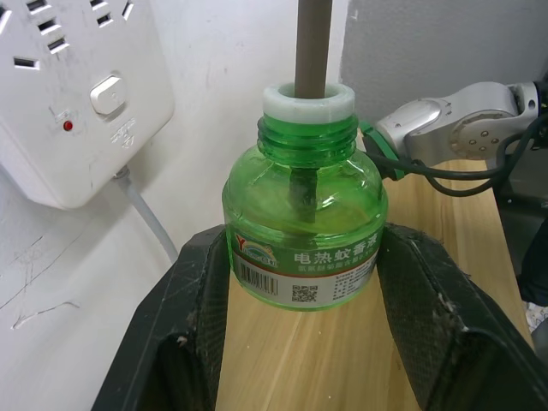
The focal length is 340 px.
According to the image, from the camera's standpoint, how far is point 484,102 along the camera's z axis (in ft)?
0.858

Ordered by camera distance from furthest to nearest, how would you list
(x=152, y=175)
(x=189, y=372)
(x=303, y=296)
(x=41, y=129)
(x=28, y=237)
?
1. (x=152, y=175)
2. (x=28, y=237)
3. (x=41, y=129)
4. (x=303, y=296)
5. (x=189, y=372)

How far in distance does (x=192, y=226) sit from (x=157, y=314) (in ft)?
0.723

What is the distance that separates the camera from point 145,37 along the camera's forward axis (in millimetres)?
143

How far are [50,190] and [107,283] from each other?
3.84 inches

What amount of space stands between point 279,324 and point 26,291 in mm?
199

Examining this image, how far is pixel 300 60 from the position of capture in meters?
0.072

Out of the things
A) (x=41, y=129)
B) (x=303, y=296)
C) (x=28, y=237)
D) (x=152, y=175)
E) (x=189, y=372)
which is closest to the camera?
(x=189, y=372)

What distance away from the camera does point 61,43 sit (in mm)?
109

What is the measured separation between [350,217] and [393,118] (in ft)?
0.848

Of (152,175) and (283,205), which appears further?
(152,175)

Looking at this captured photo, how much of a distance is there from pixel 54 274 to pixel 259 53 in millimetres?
246

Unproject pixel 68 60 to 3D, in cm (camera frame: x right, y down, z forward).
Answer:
(-6.8, -4.7, 11.3)

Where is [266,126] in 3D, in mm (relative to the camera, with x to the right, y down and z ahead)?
(-1, -17, 79)

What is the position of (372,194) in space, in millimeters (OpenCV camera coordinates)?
(25, -1, 84)

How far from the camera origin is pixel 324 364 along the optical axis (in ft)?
0.893

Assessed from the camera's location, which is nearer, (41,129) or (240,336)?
(41,129)

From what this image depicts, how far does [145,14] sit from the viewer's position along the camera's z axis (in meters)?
0.141

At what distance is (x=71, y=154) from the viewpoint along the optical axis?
0.123 m

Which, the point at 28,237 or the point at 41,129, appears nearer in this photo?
the point at 41,129

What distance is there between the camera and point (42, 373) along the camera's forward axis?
0.560 feet

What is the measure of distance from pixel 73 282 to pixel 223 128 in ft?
0.543

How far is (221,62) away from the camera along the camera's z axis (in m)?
0.258
